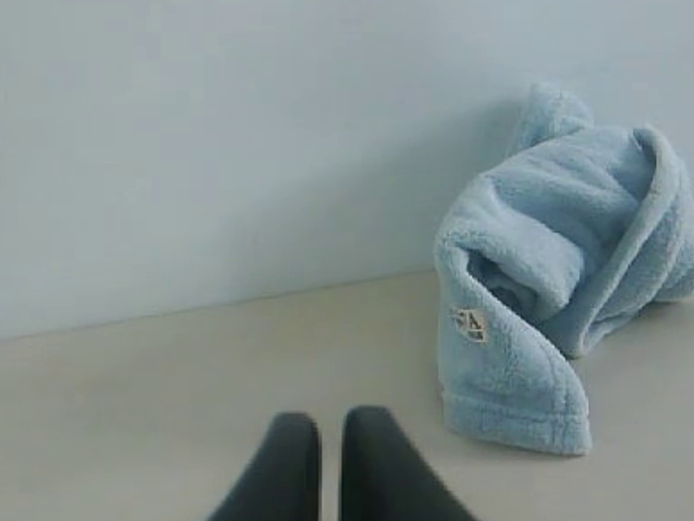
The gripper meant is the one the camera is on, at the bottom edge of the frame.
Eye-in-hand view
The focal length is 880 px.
Tell me the distance from the camera to the towel @ (564, 285).
It's 51.4 cm away.
Quick check: fingertips to the small label @ (471, 326), along the approach axis, how far?
34.9 cm.
Exercise: find the lateral displacement from the fingertips to the towel @ (564, 285).
Should be 13.5 cm to the right.
Does aligning the hand with the small label @ (471, 326) involve moving right? Answer yes or no.
Yes
